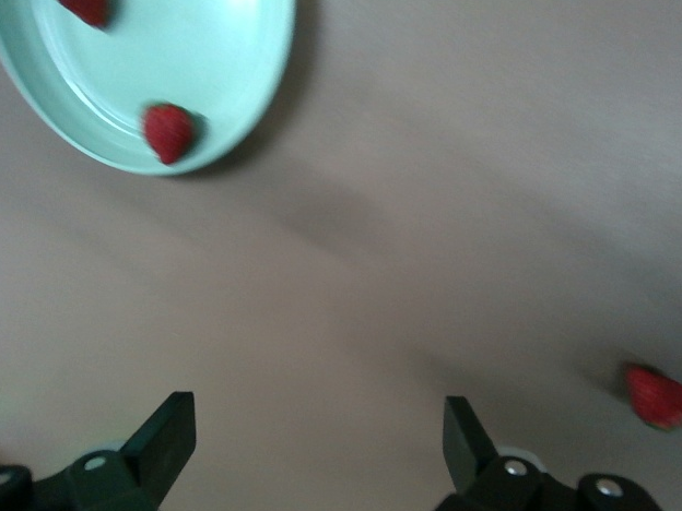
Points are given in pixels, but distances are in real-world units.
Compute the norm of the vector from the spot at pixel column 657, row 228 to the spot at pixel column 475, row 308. about 4.3 in
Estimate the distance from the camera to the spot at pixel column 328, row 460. about 13.7 in
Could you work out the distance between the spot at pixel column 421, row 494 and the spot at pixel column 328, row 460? about 3.1 in
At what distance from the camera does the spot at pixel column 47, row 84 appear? about 10.9 in
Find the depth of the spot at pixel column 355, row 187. about 10.5 in
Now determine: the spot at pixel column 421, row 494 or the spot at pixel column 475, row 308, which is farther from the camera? the spot at pixel column 421, row 494
